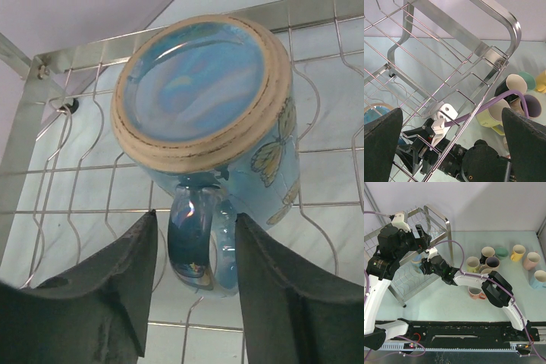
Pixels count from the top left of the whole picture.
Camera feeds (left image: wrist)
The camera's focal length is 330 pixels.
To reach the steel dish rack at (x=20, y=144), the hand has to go left.
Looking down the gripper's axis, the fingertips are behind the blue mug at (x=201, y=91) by 0.039 meters.
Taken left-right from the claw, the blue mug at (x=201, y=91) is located 0.003 meters right.
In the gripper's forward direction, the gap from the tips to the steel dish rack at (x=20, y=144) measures 0.148 meters.
